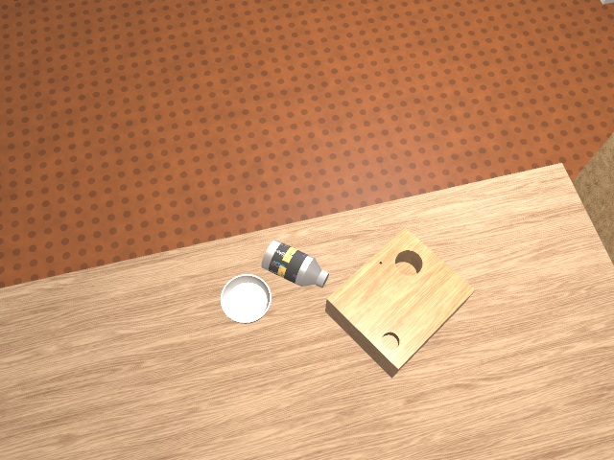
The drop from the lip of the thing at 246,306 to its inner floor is 2 cm.
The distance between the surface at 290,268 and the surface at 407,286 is 21 cm.
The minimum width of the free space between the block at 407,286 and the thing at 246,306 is 10 cm.
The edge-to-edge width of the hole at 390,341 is 3 cm.
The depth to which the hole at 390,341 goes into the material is 2 cm.
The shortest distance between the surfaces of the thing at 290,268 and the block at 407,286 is 3 cm.
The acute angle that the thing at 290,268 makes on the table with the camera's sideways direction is 27°.
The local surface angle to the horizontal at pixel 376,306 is 0°.
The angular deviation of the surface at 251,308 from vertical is 90°.
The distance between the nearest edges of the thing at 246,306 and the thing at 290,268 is 2 cm.
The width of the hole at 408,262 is 5 cm.
